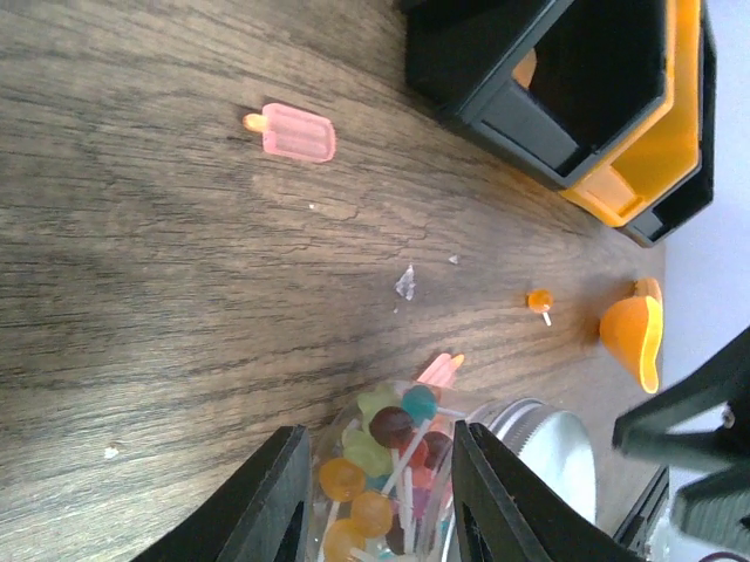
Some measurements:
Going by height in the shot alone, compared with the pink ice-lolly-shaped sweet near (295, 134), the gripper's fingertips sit lower.
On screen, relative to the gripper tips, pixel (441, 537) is lower.
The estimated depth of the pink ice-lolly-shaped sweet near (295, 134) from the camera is 146 millimeters.
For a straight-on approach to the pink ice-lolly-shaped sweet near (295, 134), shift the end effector 27 millimeters to the left and 54 millimeters up.
